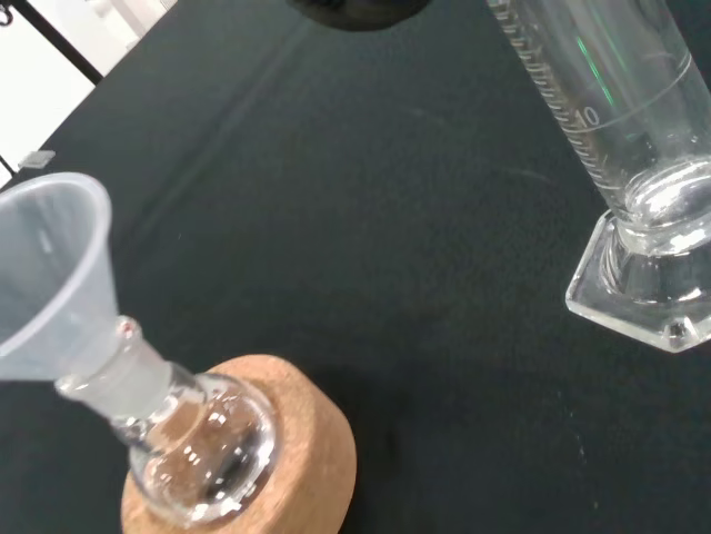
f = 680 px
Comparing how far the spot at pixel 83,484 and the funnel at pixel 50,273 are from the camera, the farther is the spot at pixel 83,484.
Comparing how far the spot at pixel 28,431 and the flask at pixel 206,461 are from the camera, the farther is the spot at pixel 28,431.
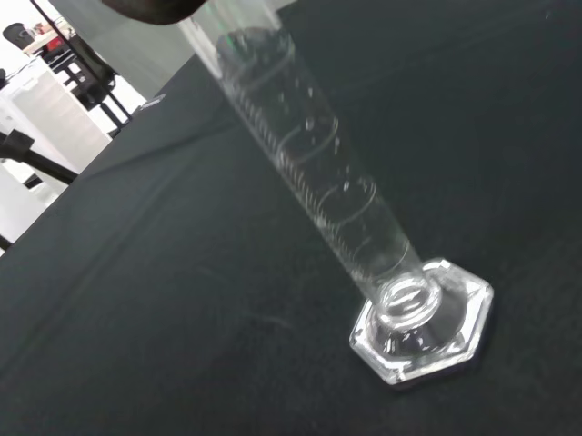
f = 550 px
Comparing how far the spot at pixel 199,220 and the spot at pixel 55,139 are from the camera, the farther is the spot at pixel 55,139.
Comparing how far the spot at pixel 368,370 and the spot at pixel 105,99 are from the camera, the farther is the spot at pixel 105,99.
